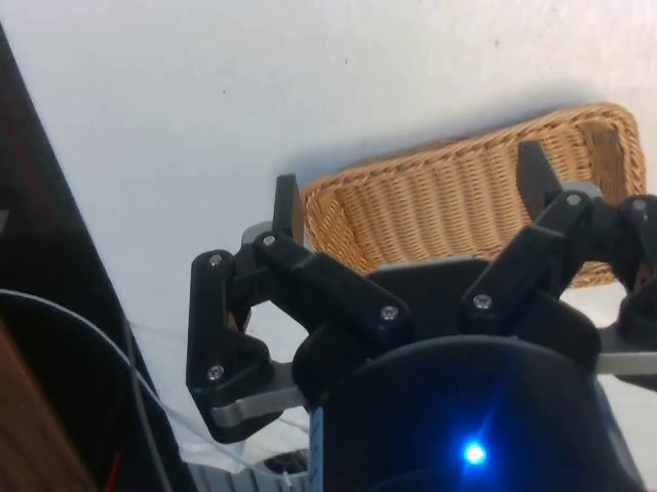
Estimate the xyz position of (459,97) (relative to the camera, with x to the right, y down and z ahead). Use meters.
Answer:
(0.115, -0.142, 0.557)

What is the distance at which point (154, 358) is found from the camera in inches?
32.65

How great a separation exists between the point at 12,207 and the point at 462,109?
1149 mm

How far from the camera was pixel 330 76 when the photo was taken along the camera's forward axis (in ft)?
1.807

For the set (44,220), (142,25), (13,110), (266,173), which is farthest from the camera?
(44,220)

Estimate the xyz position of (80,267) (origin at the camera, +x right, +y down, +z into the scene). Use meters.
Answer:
(-0.591, 0.023, 1.486)

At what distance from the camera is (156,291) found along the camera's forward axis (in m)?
0.745

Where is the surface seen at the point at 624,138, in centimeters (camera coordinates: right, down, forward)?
(24.0, -9.6, 51.3)

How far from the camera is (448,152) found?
526 millimetres

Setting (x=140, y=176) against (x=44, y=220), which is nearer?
(x=140, y=176)

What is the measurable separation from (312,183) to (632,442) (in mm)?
643

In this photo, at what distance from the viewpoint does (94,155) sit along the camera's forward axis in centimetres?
62.2

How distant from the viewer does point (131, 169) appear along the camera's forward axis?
2.068ft

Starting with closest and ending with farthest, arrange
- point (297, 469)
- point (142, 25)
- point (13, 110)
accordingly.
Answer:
point (142, 25) < point (297, 469) < point (13, 110)

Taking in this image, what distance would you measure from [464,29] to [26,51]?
379 mm

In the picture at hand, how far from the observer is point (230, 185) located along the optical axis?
2.084 ft

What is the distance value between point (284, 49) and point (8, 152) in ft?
3.162

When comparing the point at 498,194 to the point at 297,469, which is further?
the point at 297,469

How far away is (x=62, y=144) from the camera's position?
615mm

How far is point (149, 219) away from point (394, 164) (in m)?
0.288

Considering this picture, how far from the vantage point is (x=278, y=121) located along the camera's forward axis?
0.583 metres

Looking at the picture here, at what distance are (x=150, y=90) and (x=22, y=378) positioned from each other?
56.3 cm

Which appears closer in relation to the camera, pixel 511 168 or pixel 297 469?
pixel 511 168
